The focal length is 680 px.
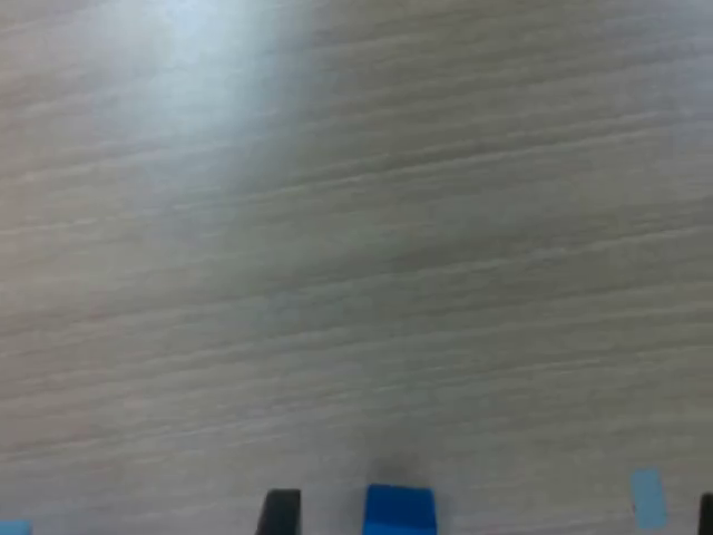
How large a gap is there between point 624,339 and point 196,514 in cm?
17.3

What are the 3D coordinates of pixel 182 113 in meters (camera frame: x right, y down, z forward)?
(-0.061, -0.055, 0.239)

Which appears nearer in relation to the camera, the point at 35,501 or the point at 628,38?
the point at 628,38

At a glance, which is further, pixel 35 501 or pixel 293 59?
pixel 35 501

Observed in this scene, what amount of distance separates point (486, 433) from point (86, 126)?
181 mm

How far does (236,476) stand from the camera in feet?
0.857

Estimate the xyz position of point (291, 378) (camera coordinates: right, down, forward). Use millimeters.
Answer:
(-24, 41, 254)

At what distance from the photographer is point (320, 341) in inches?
9.87

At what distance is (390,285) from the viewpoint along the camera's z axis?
0.246 metres

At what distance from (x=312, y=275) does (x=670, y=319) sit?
0.418 feet

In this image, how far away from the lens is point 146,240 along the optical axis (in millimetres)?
248

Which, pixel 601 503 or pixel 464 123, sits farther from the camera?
pixel 601 503

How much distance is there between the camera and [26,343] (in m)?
0.257

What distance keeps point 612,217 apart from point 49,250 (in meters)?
0.201

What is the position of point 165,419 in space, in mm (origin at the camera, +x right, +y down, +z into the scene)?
(-72, 57, 259)

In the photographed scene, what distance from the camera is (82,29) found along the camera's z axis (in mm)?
236

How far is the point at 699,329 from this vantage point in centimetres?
24.2

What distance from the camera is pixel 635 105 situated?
9.08 inches

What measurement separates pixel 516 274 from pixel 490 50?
77mm

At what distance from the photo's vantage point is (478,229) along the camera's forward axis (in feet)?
0.789

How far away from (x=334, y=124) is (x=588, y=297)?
0.108 meters
